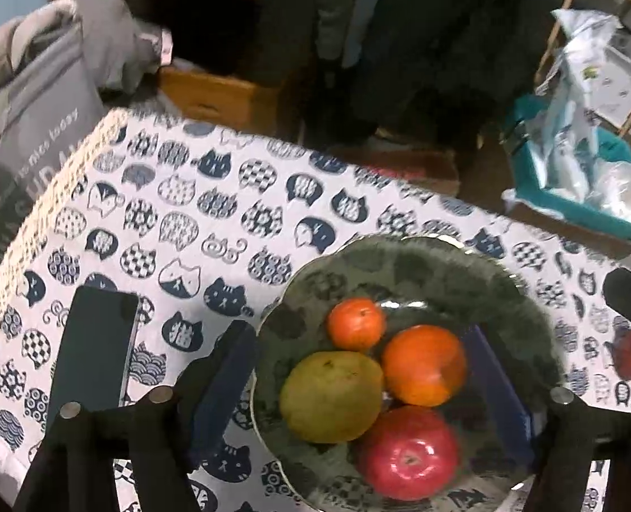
**Can you tell how far the red apple located at <410, 453> is from the camera? [centimetres] Roughly is fine. Just the number.**
19

**Can you tell how far the dark phone located at <93, 355> is from the camera? [centimetres] Roughly is fine. Just the number.**
25

**Can you tell how far the yellow-green pear located at <332, 397> is from the camera? [centimetres] Roughly is fine. Just the number.**
21

